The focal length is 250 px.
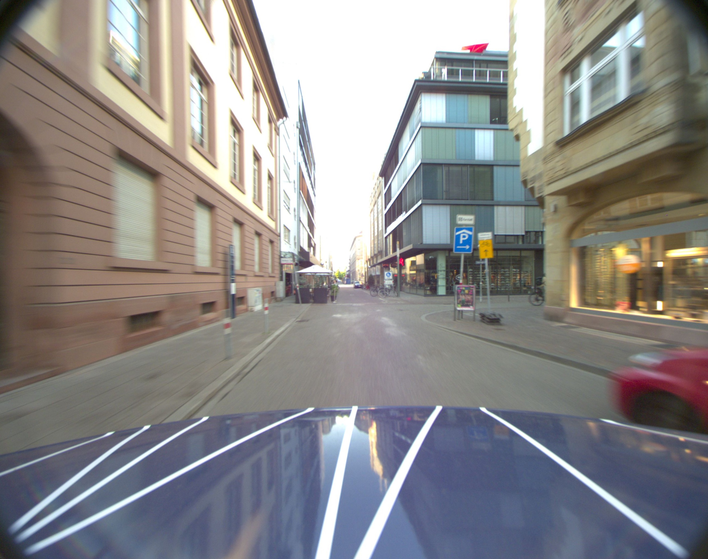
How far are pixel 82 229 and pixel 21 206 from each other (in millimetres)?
668

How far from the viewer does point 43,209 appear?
3740mm

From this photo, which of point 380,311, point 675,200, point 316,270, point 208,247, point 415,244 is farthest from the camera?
point 415,244

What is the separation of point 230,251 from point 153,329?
4.09 meters

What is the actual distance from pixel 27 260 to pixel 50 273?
37cm

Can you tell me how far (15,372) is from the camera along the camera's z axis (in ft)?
12.0

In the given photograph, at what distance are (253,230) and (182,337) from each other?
7.26 meters

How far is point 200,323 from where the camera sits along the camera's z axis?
304 inches

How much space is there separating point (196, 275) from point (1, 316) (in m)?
3.95

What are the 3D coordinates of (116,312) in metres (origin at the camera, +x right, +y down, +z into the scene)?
(-4.62, 0.57, 4.80)

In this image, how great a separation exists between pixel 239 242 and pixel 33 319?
26.6ft

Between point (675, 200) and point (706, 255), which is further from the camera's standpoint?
point (675, 200)

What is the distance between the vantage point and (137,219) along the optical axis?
18.6 ft

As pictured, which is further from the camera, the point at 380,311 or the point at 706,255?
the point at 380,311

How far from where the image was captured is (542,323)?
27.5 ft

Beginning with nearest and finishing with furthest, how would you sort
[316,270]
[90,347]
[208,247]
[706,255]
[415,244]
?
[90,347]
[706,255]
[208,247]
[316,270]
[415,244]

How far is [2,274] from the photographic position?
3.62 metres

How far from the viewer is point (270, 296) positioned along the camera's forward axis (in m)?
15.6

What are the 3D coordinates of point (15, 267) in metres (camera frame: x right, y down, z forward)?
(-5.02, -0.21, 3.67)

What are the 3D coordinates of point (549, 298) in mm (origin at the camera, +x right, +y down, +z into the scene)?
(6406, 541, 8203)

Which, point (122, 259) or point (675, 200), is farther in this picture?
point (675, 200)

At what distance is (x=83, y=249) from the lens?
4262mm

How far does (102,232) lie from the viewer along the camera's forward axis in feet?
15.1
